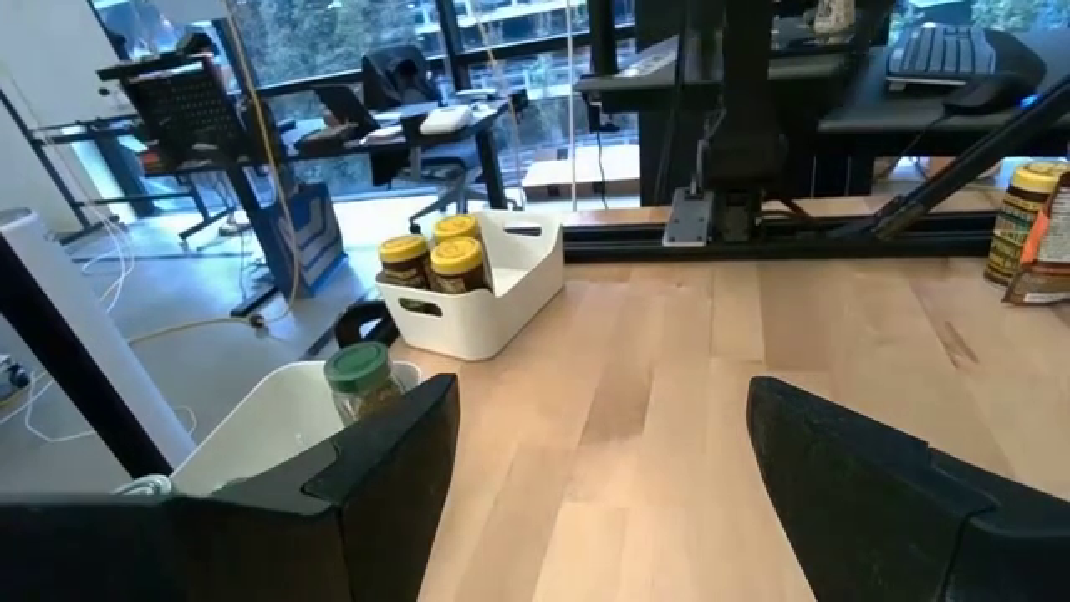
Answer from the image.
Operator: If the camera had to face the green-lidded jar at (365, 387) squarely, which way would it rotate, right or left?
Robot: left
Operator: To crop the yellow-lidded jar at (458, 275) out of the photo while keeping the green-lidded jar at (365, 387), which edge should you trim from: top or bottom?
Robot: top
